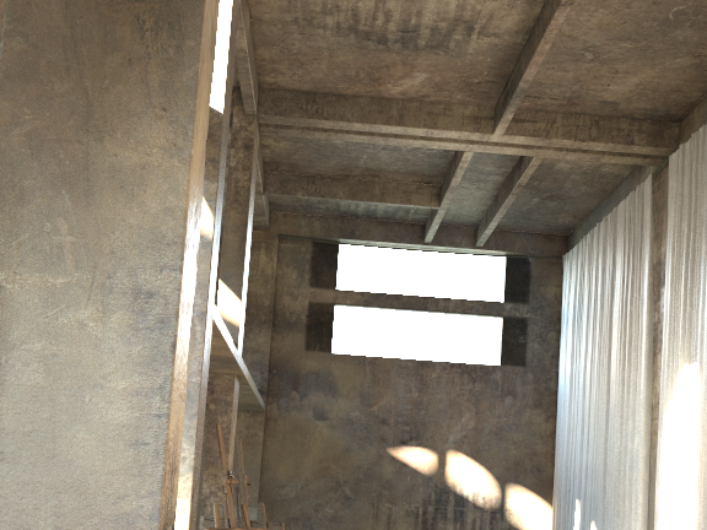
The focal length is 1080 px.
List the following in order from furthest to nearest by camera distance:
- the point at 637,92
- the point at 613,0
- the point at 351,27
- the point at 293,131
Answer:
the point at 293,131, the point at 637,92, the point at 351,27, the point at 613,0

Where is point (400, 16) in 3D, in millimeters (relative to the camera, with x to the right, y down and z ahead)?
(752, -3903, 17636)

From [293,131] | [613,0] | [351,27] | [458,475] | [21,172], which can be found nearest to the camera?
[21,172]

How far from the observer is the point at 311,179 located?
26.3m

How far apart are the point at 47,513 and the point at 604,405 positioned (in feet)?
64.9

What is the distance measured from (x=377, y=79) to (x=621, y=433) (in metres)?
8.93

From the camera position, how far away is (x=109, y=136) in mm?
6004

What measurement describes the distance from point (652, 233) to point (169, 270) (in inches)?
690

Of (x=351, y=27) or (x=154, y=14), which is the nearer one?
(x=154, y=14)

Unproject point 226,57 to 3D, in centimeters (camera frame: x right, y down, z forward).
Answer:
(-153, -249, 1340)

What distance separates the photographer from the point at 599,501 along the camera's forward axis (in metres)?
23.4

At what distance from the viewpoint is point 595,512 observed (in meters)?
23.7

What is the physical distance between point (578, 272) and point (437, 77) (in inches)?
378

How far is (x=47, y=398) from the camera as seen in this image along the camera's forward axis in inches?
224

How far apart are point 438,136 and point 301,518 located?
12.2m

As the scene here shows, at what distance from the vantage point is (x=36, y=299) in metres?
5.80

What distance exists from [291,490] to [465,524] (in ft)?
15.8

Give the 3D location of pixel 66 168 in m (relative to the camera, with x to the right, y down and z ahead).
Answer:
(-1.55, -0.51, 5.95)

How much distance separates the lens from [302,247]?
30.2 meters

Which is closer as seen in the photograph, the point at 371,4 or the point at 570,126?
the point at 371,4

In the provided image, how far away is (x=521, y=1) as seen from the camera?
1684cm

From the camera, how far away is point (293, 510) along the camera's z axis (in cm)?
2862

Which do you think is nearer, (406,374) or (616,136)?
(616,136)
